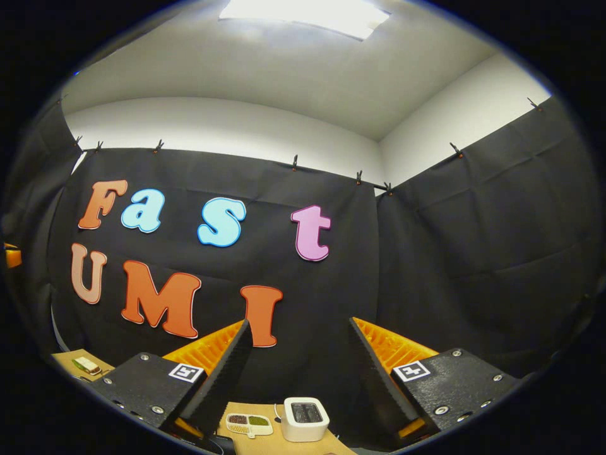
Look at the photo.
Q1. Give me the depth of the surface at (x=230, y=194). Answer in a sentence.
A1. Measured from the camera, the surface at (x=230, y=194) is 82.0 cm away.

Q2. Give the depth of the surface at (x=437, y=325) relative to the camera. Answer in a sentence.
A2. The camera sees the surface at (x=437, y=325) at a depth of 58.9 cm.

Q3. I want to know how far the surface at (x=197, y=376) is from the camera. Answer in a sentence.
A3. From the look of it, the surface at (x=197, y=376) is 5.3 cm from the camera.

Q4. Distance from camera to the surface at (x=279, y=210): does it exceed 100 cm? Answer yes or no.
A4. no

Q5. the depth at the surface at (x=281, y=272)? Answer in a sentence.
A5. The camera sees the surface at (x=281, y=272) at a depth of 78.6 cm.

